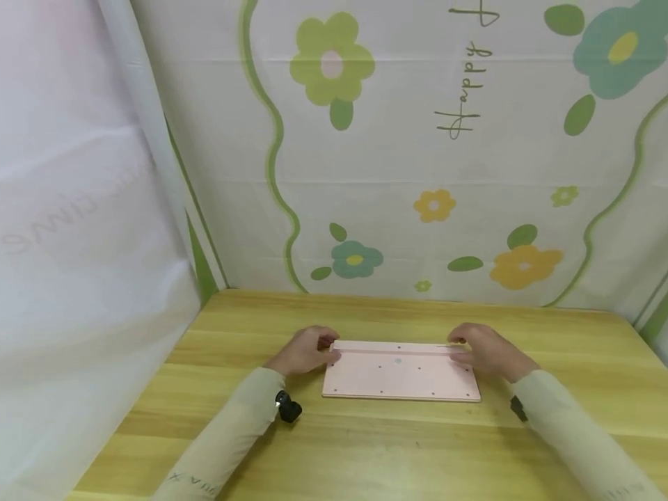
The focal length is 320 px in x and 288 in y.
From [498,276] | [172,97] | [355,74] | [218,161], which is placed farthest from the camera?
[498,276]

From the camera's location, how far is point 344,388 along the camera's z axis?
58.7 centimetres

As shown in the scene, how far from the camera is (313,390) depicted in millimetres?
595

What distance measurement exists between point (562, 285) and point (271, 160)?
2.340 ft

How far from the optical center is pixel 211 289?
2.736ft

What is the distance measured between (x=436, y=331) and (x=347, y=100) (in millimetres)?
582

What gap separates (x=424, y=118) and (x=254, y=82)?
0.921 ft

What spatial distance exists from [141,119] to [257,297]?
0.470 meters

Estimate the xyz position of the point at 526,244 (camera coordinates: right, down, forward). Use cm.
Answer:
(40.9, -1.5, 64.6)

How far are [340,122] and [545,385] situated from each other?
53.7cm

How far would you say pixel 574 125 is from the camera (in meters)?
0.485

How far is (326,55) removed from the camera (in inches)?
19.05

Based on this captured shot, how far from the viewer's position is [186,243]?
68.8cm

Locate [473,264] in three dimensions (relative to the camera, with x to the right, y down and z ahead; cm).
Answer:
(31.6, 3.5, 70.1)

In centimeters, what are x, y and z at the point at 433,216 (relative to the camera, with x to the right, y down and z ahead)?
(20.2, -7.7, 63.7)

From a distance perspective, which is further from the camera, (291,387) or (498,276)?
(498,276)

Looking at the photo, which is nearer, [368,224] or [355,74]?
[355,74]

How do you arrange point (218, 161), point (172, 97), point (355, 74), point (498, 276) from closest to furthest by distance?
point (355, 74), point (172, 97), point (218, 161), point (498, 276)

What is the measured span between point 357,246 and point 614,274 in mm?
580

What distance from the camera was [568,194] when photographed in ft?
1.830

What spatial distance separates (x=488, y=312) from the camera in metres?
0.759

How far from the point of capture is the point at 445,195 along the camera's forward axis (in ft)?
1.978

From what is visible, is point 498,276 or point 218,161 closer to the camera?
point 218,161
